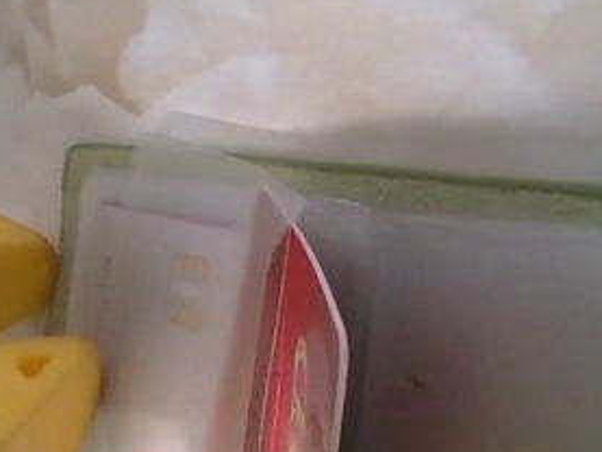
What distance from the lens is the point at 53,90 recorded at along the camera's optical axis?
17.1 cm

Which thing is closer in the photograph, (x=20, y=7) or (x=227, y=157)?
(x=227, y=157)

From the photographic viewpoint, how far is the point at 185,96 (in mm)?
147

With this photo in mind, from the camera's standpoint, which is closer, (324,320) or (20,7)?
(324,320)

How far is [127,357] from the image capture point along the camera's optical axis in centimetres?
15.5

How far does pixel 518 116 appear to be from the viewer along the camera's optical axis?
0.356 ft

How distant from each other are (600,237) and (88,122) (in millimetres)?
101

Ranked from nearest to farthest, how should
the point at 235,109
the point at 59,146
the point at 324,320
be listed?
1. the point at 324,320
2. the point at 235,109
3. the point at 59,146

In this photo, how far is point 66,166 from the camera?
0.17m

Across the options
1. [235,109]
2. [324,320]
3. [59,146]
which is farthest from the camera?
[59,146]

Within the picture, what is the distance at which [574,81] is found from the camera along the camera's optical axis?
104 millimetres

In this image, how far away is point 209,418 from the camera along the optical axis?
141 millimetres

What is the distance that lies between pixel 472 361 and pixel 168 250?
2.38 inches

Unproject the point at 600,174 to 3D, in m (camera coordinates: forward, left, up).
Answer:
(0.102, -0.036, 0.006)

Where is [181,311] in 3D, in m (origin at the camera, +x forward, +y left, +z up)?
(0.146, 0.020, -0.015)

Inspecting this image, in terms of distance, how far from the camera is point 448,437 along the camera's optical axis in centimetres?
11.3

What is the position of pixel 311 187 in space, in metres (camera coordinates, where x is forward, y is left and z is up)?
(0.129, -0.002, 0.006)

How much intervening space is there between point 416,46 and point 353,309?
0.04m

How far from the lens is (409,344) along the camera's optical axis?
0.12m

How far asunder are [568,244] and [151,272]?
2.99 inches

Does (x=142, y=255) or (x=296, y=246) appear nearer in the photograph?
(x=296, y=246)

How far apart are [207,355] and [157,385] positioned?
0.01m
